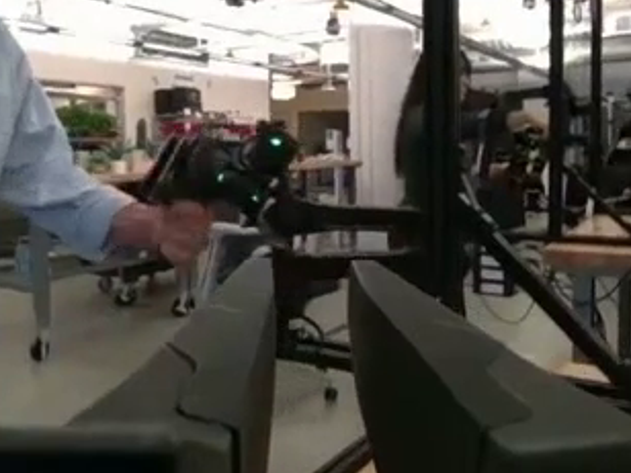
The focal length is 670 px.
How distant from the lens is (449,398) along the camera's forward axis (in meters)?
0.072

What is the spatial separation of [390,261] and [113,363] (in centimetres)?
295.1

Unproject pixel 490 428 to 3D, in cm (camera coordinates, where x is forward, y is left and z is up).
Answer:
(6.4, -1.6, -1.8)

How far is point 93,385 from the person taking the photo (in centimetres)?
317.4

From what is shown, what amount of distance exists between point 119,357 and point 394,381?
3722 mm

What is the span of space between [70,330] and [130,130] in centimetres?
152.5

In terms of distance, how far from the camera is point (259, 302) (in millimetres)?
94

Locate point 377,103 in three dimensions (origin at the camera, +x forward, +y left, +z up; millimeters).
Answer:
(5202, -479, 1045)

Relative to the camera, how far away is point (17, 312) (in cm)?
437.2

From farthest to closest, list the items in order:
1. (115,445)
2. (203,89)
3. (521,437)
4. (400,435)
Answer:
(203,89) > (400,435) > (521,437) > (115,445)

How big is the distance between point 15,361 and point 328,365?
10.183 ft

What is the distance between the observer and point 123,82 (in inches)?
190.71

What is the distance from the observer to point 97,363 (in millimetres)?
3515

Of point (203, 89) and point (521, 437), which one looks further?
point (203, 89)

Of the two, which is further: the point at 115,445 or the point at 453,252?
the point at 453,252

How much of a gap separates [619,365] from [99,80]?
4.657m

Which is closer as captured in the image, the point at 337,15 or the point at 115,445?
the point at 115,445

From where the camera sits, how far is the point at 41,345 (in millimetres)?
3688

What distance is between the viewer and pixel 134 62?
191.65 inches

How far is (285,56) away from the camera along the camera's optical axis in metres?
5.338

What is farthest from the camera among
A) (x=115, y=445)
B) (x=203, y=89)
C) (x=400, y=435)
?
(x=203, y=89)

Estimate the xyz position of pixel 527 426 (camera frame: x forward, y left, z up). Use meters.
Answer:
(0.063, -0.019, -0.017)
